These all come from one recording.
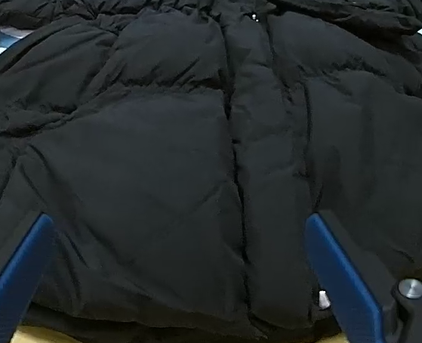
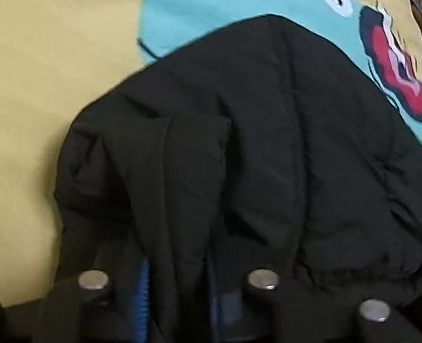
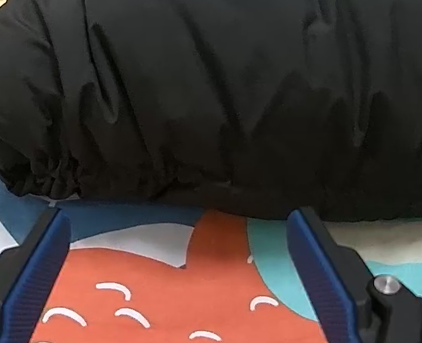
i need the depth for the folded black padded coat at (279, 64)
157 mm

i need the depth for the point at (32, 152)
174 mm

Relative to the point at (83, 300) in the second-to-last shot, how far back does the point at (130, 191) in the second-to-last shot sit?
36 mm

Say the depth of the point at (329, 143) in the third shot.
169 mm

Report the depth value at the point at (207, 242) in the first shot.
210 mm

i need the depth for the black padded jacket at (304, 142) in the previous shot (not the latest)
173 mm

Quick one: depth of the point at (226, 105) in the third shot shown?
162 mm

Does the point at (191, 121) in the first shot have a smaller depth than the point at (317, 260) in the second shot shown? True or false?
false

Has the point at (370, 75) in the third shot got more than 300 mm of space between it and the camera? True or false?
false

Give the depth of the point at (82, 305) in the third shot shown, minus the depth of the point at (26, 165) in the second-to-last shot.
42 mm

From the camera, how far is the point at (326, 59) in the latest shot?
156 mm

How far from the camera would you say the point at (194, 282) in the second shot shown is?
98 mm

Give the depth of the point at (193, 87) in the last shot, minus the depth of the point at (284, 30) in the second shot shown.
-29 mm

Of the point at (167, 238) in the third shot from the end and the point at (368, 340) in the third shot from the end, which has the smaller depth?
the point at (368, 340) in the third shot from the end

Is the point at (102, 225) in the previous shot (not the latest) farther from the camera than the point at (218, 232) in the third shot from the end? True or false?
false

